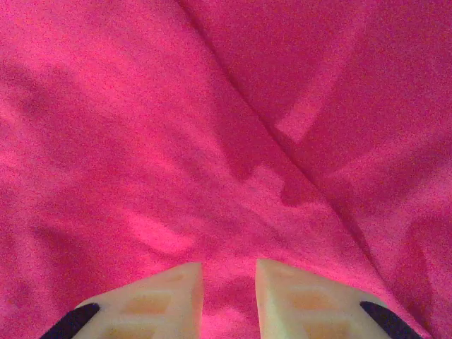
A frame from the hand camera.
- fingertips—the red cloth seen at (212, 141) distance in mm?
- 48 millimetres
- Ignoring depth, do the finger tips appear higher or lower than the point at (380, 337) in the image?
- higher
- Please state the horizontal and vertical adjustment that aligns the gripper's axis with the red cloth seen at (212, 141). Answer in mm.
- 6 millimetres to the left and 37 millimetres up
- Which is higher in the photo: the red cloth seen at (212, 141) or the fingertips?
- the red cloth seen at (212, 141)
